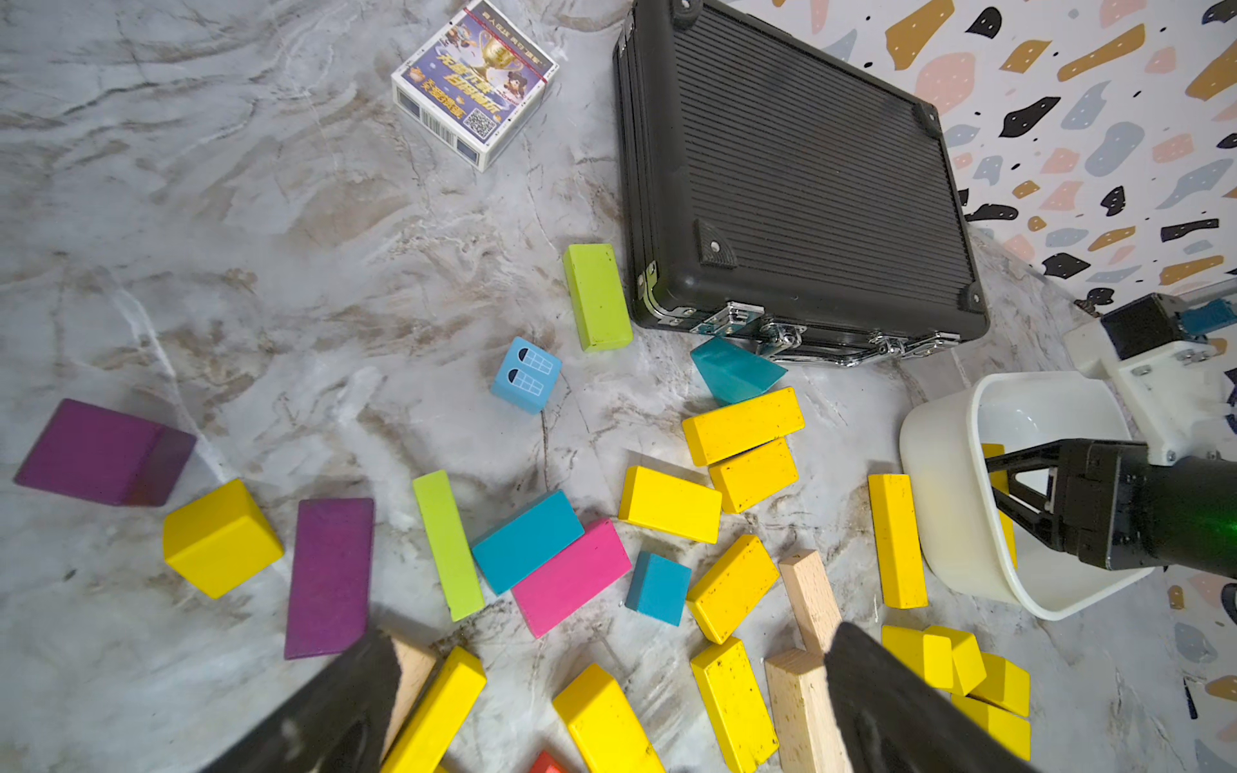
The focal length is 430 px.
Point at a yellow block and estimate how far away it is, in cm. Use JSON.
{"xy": [221, 543], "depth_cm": 17.0}
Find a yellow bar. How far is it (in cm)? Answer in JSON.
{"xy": [741, 578], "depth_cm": 26.2}
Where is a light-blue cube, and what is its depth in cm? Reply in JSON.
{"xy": [526, 379], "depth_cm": 22.9}
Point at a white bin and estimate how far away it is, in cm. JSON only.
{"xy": [1020, 409], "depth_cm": 42.6}
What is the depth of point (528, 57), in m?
0.272
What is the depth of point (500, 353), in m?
0.246
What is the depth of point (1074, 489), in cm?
25.5
